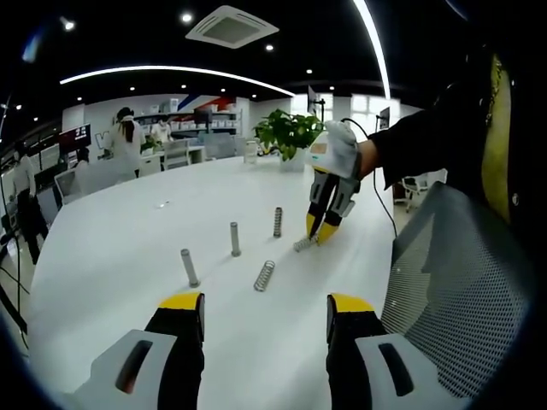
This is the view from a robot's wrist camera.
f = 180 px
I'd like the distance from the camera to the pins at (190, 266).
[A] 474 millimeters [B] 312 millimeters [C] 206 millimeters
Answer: [C]
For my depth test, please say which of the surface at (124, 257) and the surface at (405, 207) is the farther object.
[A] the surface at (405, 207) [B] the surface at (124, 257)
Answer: [A]
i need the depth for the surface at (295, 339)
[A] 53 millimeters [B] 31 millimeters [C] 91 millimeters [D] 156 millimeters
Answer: [D]
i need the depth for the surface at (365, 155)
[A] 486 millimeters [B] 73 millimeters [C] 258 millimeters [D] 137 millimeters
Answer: [C]
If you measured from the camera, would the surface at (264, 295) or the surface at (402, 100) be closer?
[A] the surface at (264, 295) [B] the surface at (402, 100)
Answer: [A]
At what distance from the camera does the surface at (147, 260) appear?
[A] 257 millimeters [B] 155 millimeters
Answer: [A]
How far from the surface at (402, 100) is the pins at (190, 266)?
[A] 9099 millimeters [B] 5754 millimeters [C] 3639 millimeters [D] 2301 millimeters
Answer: [B]
